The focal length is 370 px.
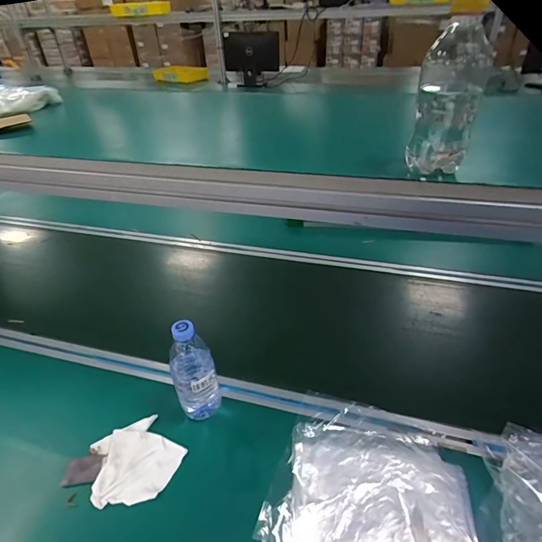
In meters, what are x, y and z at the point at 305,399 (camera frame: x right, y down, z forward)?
(0.061, 0.229, 0.661)

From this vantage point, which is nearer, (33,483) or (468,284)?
(33,483)

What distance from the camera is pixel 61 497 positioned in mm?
540

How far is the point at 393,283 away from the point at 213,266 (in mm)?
501

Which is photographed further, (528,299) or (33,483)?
(528,299)

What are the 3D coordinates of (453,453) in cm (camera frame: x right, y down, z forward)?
(28.5, 28.5, 57.9)

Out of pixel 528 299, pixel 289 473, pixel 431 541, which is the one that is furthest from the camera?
pixel 528 299

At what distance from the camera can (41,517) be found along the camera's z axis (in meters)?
0.520

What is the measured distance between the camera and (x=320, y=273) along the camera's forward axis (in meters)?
0.982

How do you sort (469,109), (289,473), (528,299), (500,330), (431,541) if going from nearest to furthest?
(469,109) → (431,541) → (289,473) → (528,299) → (500,330)

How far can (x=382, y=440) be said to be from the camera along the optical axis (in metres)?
0.590

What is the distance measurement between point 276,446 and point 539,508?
1.181 ft

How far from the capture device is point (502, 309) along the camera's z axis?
99.6 centimetres

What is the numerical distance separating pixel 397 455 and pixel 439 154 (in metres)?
0.449

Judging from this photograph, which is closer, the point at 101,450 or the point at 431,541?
the point at 431,541

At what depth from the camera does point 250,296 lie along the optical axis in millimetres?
1049

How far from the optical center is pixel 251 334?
1075 mm

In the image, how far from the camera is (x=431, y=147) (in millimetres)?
381

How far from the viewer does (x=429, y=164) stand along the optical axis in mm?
394

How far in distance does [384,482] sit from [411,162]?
446mm

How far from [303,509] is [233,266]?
2.126 ft

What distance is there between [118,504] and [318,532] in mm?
284

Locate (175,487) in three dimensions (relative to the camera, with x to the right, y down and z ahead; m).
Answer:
(-0.141, 0.321, 0.548)
